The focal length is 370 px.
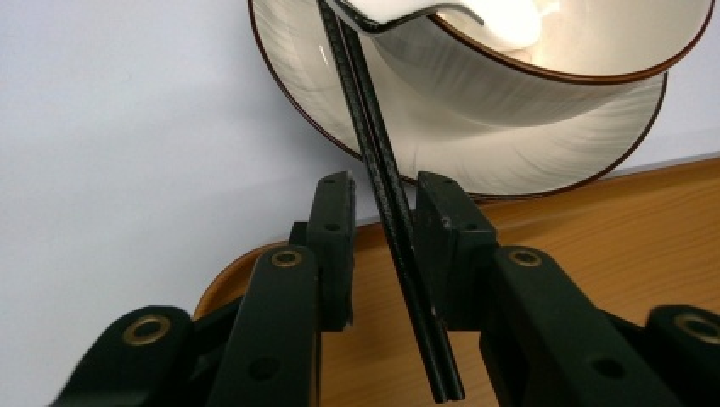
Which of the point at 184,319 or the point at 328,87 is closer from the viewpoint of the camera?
the point at 184,319

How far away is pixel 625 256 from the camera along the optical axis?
0.514ft

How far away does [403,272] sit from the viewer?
9.8cm

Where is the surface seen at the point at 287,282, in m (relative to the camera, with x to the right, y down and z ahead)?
(-0.013, 0.014, 0.067)

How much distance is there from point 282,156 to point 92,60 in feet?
0.293

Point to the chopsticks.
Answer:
(386, 195)

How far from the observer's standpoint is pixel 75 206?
5.29 inches

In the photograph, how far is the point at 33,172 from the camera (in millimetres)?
135

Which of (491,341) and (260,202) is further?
(260,202)

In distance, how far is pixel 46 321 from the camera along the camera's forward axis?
12.2 centimetres

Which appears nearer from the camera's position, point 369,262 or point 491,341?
point 491,341

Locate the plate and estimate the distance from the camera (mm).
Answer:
[542, 156], 154 mm

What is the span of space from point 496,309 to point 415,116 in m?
0.107

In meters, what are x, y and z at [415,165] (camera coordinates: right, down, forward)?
(0.022, -0.016, 0.149)

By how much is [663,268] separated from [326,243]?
0.160 metres

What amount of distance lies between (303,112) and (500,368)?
97 mm

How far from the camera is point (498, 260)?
0.071m

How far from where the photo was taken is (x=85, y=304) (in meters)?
0.126

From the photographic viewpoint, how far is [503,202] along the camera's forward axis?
0.147 metres
